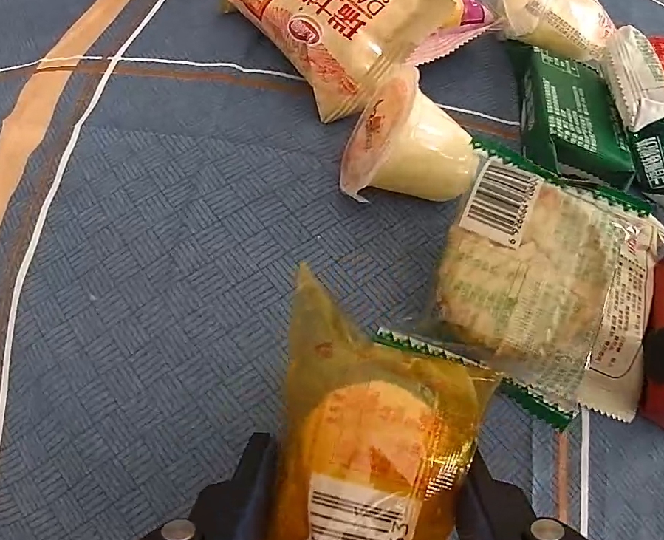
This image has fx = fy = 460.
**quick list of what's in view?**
wrapped snacks, jelly cups, patterned cloth, black gripper

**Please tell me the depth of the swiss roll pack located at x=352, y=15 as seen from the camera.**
Measured from the camera, the swiss roll pack located at x=352, y=15 is 143 mm away.

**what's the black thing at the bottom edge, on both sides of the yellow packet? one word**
gripper

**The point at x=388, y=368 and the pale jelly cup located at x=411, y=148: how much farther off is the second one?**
Measured from the camera, the pale jelly cup located at x=411, y=148 sits behind the point at x=388, y=368 by 41 mm.

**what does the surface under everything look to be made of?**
woven or printed fabric

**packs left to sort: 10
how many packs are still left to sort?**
10 packs

